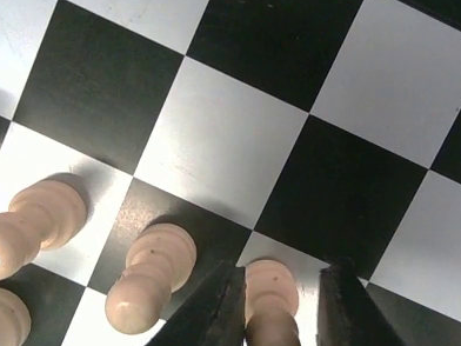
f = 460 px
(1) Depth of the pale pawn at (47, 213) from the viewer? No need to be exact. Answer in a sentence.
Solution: The camera sees the pale pawn at (47, 213) at a depth of 99 mm.
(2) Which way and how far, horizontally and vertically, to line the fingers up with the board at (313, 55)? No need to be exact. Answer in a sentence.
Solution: Centering the claw on the board at (313, 55) means moving it 6 mm right and 40 mm up.
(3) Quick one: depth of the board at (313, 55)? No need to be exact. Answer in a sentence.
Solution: From the viewpoint of this photo, the board at (313, 55) is 106 mm away.
